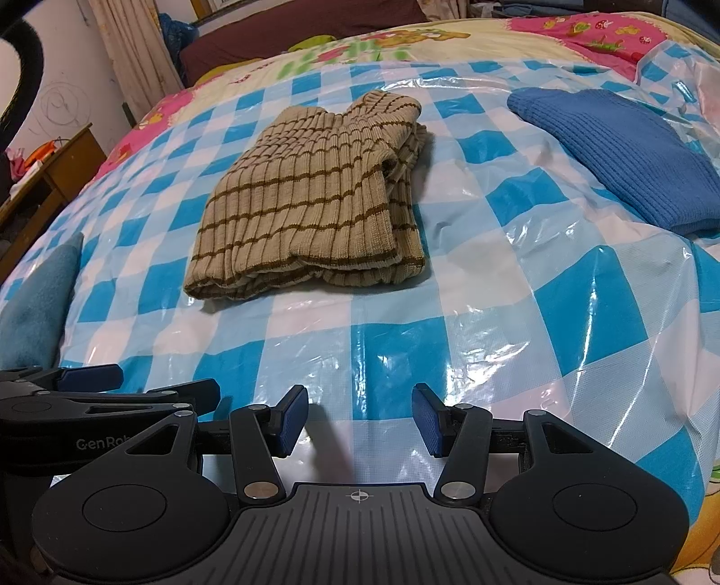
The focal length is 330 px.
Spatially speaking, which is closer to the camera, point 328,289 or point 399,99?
point 328,289

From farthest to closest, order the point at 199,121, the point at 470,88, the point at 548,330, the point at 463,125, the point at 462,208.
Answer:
the point at 199,121 → the point at 470,88 → the point at 463,125 → the point at 462,208 → the point at 548,330

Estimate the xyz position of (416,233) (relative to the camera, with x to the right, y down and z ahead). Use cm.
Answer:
(3.6, -4.9, 21.3)

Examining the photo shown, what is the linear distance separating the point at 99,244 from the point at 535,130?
22.54 inches

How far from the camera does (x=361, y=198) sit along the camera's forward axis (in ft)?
0.66

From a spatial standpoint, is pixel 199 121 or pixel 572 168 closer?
pixel 572 168

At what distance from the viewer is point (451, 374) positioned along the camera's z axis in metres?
0.17

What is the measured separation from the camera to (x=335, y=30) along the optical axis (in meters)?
1.52

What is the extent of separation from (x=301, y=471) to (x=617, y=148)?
343 millimetres

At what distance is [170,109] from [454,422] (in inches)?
46.26

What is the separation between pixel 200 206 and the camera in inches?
13.39

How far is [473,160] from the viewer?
0.27 metres

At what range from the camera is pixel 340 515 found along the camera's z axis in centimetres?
5.2

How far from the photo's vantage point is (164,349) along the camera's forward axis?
229mm

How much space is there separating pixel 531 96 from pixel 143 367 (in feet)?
1.53

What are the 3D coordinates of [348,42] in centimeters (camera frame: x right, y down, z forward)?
(-3.7, -86.3, 83.1)

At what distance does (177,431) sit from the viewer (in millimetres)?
70

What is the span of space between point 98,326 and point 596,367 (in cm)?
41.1

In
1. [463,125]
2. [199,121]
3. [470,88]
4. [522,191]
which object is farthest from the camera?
[199,121]

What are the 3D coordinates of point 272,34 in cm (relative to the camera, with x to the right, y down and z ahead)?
(-55.6, -173.9, 153.8)

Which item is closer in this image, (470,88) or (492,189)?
(492,189)

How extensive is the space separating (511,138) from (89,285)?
51.8 cm

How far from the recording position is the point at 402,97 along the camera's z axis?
28.6 cm
